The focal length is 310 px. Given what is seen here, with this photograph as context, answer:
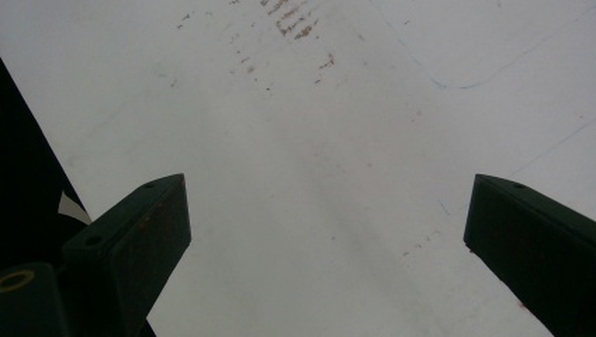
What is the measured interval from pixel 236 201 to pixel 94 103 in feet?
0.508

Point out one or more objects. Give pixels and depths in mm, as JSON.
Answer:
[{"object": "bare white sheet", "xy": [316, 174], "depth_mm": 247}]

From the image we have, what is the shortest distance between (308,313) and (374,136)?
150mm

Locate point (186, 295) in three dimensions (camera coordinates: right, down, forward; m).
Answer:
(-0.091, 0.104, 0.248)

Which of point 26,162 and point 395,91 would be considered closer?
point 395,91

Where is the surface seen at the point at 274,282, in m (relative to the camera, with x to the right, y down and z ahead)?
(-0.018, 0.092, 0.243)

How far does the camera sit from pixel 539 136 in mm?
236

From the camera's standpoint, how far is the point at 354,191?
0.800 feet

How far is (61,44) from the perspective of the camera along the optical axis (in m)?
0.274

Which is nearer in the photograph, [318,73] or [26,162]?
[318,73]

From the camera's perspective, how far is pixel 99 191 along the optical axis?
26.1 cm

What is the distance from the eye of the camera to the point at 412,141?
0.244 meters

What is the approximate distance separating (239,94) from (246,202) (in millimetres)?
91

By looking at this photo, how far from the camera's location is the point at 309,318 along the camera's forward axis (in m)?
0.239

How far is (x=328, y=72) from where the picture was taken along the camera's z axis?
25.3 centimetres

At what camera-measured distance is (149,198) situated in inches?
2.95

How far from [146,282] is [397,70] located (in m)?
0.239

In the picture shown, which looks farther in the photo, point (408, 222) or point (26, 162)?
point (26, 162)
